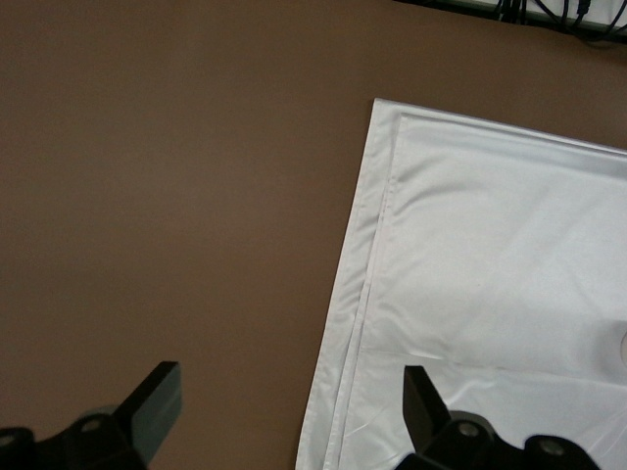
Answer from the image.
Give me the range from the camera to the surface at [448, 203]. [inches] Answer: Roughly 22.4 inches from the viewpoint.
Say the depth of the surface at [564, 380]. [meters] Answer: Depth: 0.573 meters.
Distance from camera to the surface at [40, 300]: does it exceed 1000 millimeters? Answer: no
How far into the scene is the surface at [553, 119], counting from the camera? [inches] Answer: The surface at [553, 119] sits about 22.4 inches away.
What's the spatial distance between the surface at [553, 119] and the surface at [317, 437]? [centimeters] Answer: Around 59.6 centimeters, point to point.
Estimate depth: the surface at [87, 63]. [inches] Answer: About 22.2 inches.
